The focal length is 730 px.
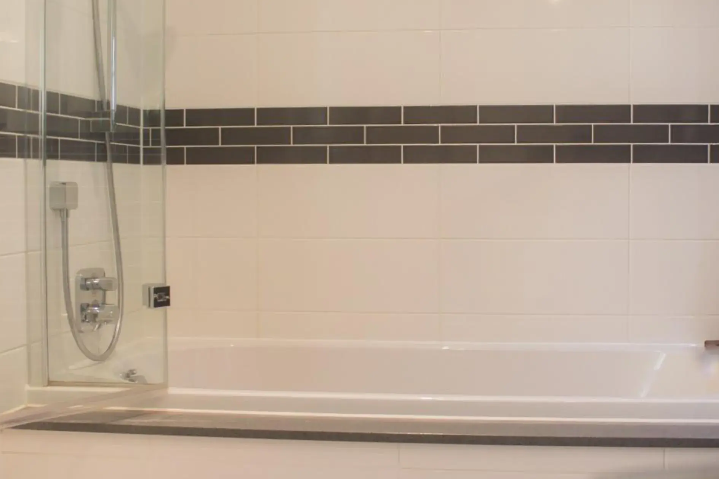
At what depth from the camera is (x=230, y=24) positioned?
7.57ft

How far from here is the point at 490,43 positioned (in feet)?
7.07

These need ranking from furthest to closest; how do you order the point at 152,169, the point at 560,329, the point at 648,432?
the point at 560,329, the point at 152,169, the point at 648,432

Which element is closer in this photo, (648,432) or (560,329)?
(648,432)

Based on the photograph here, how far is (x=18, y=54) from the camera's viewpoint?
1713mm

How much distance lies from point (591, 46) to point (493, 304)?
83 centimetres

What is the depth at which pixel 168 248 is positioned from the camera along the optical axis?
2.40 meters

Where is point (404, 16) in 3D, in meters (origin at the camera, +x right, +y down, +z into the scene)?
(0.14, -0.68, 2.20)

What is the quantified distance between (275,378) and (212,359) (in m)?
0.20

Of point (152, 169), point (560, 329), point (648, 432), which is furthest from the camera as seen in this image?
point (560, 329)

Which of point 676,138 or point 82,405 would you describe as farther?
point 676,138

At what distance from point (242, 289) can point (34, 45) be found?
94 cm

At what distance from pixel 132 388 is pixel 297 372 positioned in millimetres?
693

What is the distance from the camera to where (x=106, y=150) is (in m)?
1.77

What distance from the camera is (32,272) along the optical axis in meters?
1.71

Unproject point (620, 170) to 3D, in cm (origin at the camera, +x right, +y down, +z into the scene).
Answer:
(78, -21, 213)

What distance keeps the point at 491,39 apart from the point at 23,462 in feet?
5.34

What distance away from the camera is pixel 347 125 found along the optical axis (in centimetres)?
226

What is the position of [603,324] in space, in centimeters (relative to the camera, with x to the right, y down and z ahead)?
(74, 26, 217)

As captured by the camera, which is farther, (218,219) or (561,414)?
(218,219)

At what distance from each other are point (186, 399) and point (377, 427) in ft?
1.54

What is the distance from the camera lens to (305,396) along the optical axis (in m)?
1.67

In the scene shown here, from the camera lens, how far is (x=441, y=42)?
85.9 inches
